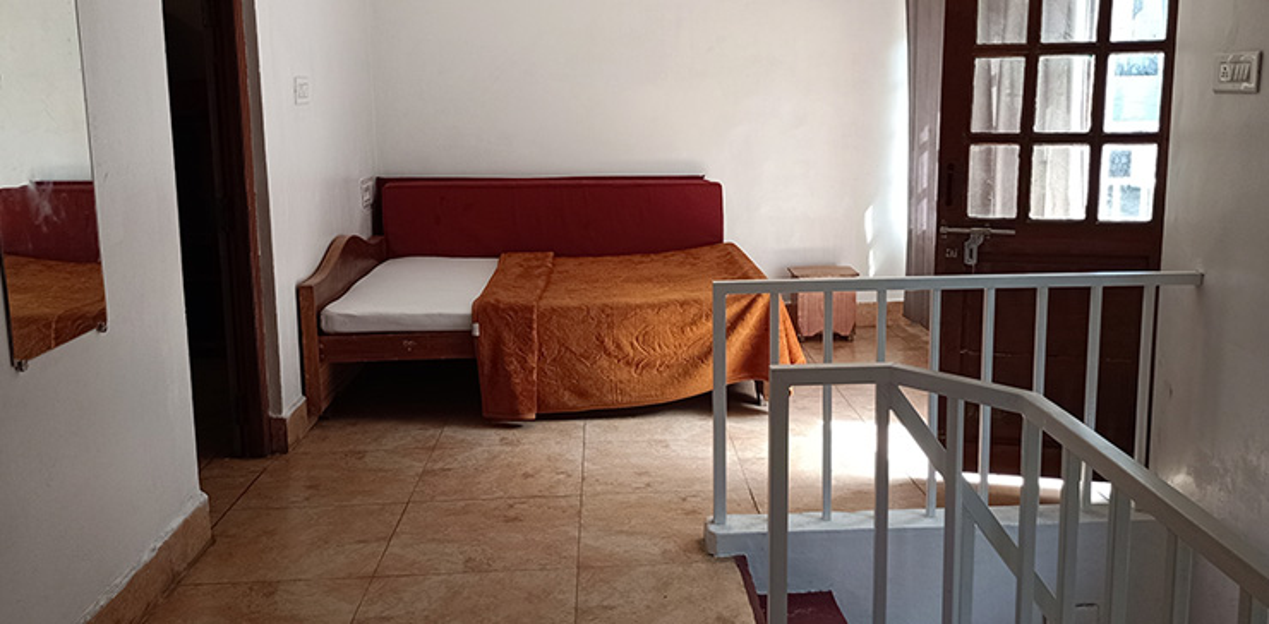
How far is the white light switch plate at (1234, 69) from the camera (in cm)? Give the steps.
Edge pixels: (1214, 72), (1261, 72)
Real span: about 12.3 cm
Span in the image = 1261 - 1214 = 47 px
Focal length: about 1150 px
Distance = focal length * real span / span in the image = 1150 * 12.3 / 47 = 301.0 cm
